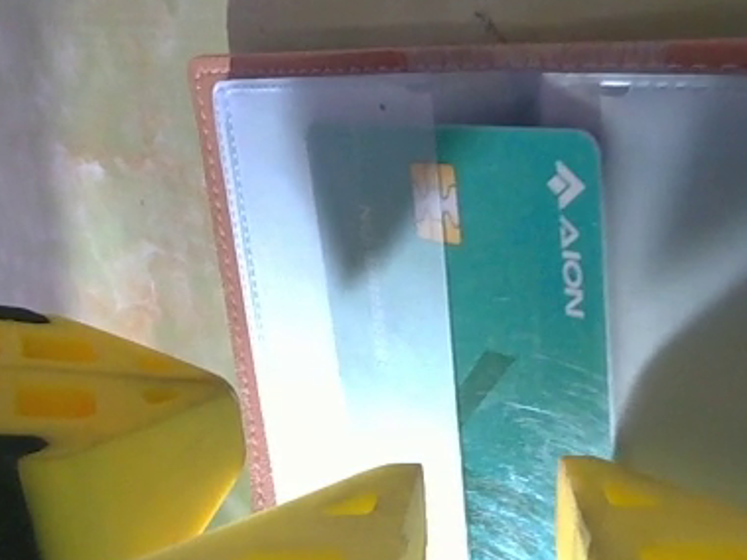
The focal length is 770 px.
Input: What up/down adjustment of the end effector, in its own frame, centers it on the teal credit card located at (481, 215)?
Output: up 1.1 inches
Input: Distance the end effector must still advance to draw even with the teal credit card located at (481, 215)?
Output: 0.7 inches
